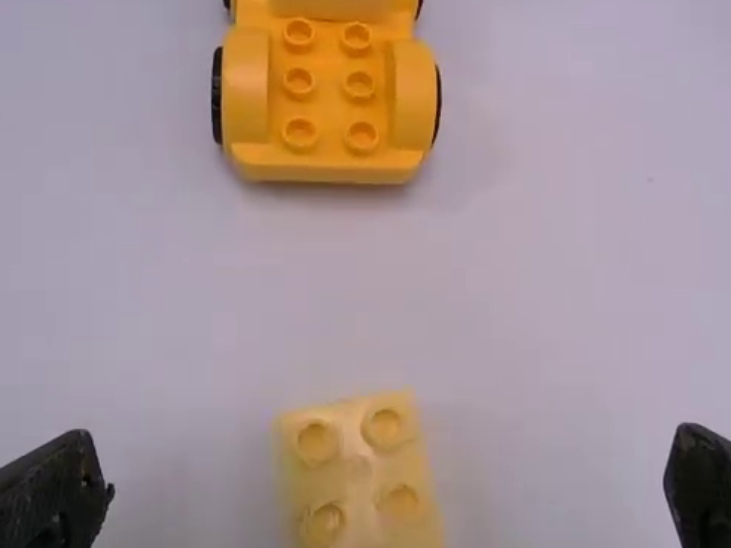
The camera is separated from the surface at (265, 180) by 16.9cm.
The surface at (404, 244) appears at a camera distance of 17.0cm.
Looking at the surface at (149, 244) and the surface at (524, 107), what sits nearer the lens is the surface at (149, 244).
